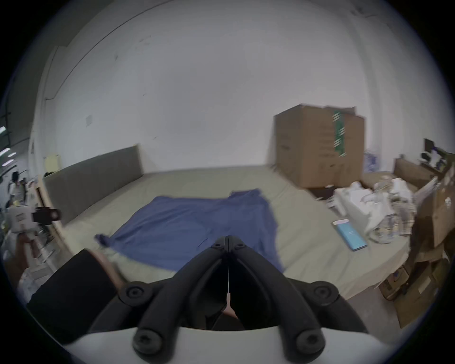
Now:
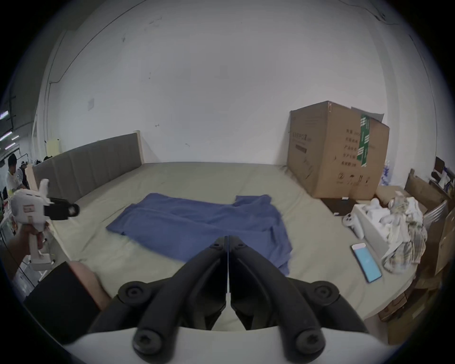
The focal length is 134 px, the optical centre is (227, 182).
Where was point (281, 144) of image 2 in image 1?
[269, 146]
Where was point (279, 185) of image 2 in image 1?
[268, 181]
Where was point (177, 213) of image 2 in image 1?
[182, 209]
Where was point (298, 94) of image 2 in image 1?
[281, 98]
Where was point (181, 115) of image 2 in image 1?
[176, 127]
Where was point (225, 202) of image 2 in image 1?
[221, 197]
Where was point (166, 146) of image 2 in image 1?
[165, 156]
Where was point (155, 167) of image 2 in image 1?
[156, 176]
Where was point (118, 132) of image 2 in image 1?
[118, 146]
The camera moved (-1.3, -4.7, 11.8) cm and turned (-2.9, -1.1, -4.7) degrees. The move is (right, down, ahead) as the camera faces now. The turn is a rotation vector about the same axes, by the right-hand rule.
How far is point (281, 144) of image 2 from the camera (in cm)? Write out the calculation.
Match in image 1: (269, 146)
Lens distortion: too large to triangulate
Depth by eye ≈ 111.4 cm
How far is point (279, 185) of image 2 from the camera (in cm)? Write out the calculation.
Match in image 1: (268, 181)
Lens distortion: small
Corrected for the turn = (268, 181) rotated by (2.9, 1.1, 4.7) degrees = (271, 178)
Parallax in x = 271 - 279 = -8 px, too small to triangulate
Depth by eye ≈ 76.5 cm
